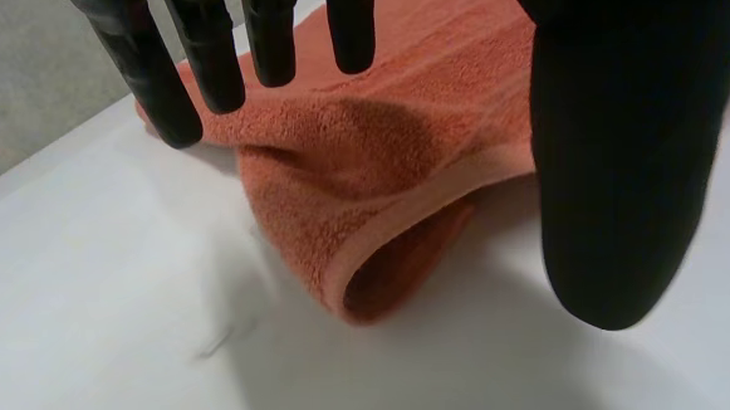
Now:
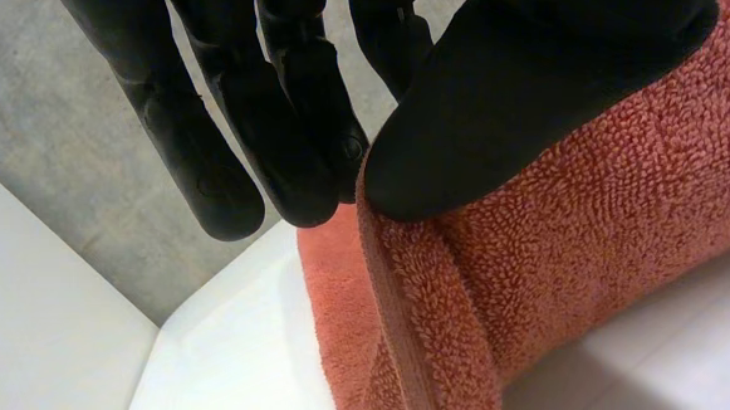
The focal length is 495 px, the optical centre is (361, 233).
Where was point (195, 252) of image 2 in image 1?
[4, 128]
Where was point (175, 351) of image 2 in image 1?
out of view
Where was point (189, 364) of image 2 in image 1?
out of view
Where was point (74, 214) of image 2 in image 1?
out of view
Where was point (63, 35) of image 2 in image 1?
out of view
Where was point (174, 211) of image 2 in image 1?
out of view
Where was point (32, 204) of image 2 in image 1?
out of view
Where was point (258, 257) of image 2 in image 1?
[77, 141]
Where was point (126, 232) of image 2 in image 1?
out of view
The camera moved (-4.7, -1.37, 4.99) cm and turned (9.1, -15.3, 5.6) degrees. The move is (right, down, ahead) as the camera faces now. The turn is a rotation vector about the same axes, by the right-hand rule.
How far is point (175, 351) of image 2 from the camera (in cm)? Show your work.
Match in image 1: out of view, so can't triangulate
Estimated depth ≈ 50.9 cm
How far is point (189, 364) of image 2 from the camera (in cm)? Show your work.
Match in image 1: out of view, so can't triangulate
Estimated depth ≈ 45.3 cm
